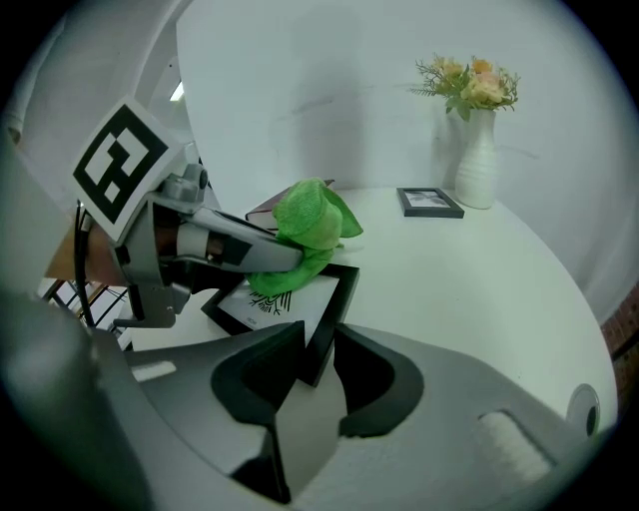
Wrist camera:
distance camera the cloth at (x=305, y=225)
[metres] Digits only.
=> 0.103
What's the distance to point (x=214, y=306) from the camera position, in metres? Digits only.
=> 0.148
Need depth of point (x=243, y=165) from the camera. [metres] Digits only.
=> 0.561
is the camera less than 0.07 meters away from point (x=347, y=267)
Reply YES or NO.
=> NO
